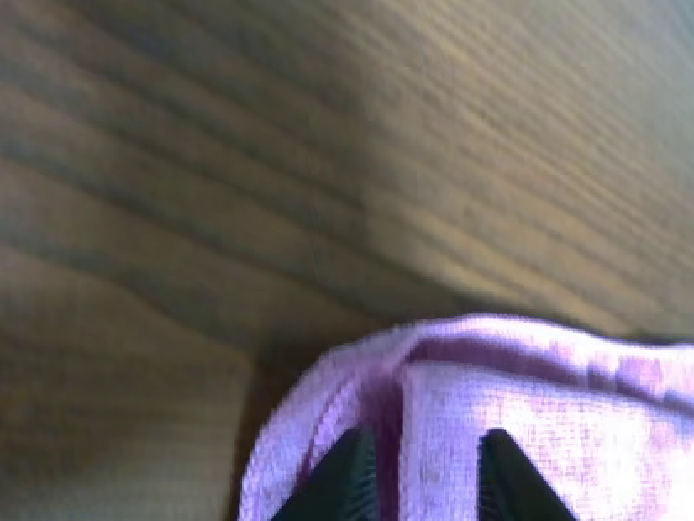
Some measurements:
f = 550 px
1. From the wrist camera, does the cloth seen at (636, 421) show up left or right of the gripper?
right
